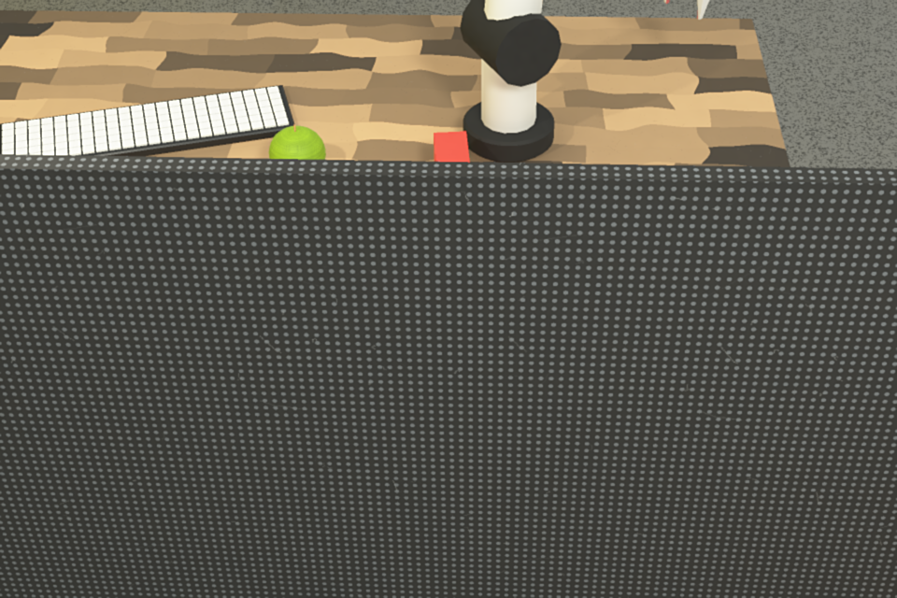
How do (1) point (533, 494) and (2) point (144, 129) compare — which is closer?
(1) point (533, 494)

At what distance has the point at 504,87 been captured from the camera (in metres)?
1.908

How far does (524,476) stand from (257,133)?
0.944 metres

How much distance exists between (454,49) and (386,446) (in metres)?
1.143

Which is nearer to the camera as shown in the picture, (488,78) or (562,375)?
(562,375)

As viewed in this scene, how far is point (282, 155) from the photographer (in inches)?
74.10

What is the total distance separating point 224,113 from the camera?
2042mm

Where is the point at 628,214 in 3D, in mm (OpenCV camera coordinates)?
(138, -65, 1041)

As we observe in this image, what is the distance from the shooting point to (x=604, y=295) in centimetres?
109.3

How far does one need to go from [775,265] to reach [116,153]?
1.184 m

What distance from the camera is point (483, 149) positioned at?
1954mm

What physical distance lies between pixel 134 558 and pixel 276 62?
3.521ft

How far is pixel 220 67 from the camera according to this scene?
2.184m

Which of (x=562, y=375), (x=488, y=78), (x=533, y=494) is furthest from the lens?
(x=488, y=78)

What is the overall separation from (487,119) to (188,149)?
44.3 centimetres

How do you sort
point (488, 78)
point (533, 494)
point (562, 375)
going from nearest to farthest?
1. point (562, 375)
2. point (533, 494)
3. point (488, 78)

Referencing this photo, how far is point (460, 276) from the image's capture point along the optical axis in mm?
1088

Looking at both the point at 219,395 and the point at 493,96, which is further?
the point at 493,96

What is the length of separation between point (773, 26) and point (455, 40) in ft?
6.774

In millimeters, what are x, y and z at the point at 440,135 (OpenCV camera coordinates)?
(-11, -230, 1909)

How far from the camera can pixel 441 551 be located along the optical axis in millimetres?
1304

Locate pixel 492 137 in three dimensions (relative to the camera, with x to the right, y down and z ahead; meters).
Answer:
(0.064, -0.232, 1.946)

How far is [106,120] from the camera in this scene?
2.033 meters
